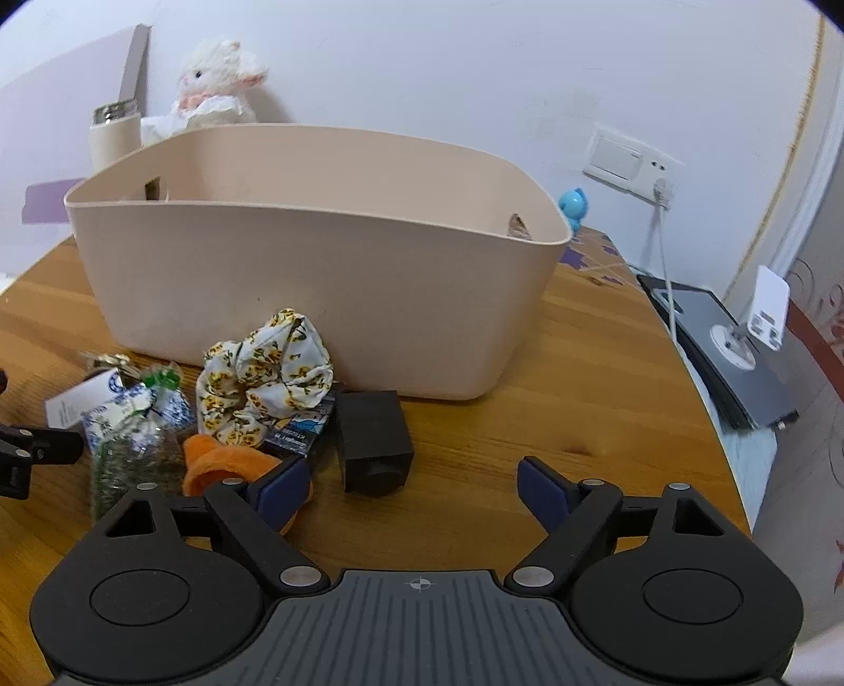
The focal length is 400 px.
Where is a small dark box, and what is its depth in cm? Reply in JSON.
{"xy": [373, 439], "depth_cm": 18.0}
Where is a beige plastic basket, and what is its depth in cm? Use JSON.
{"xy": [376, 234], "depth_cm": 15.2}
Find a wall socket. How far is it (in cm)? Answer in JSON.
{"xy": [620, 160], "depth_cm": 50.3}
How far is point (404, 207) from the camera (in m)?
0.33
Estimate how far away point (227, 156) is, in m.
0.29
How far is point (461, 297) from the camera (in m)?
0.18
